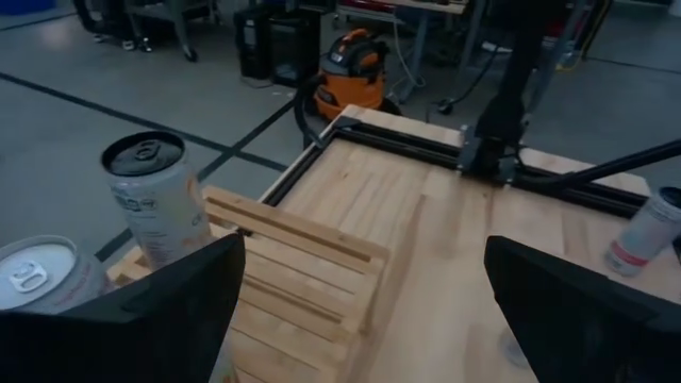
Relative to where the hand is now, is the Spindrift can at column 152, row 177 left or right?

My answer: left.

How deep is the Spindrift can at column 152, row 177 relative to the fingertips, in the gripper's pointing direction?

About 12.2 cm, forward only.

